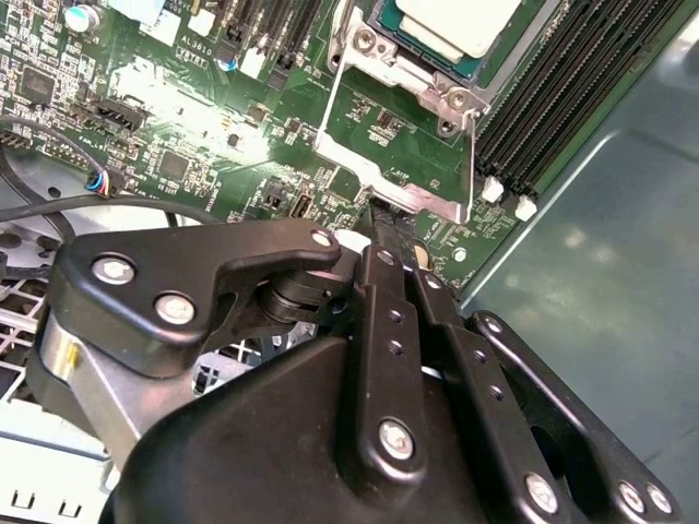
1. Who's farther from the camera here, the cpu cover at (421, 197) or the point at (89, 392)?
the cpu cover at (421, 197)
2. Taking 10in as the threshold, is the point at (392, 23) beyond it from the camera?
nope
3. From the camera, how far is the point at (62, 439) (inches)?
roughly 6.7in
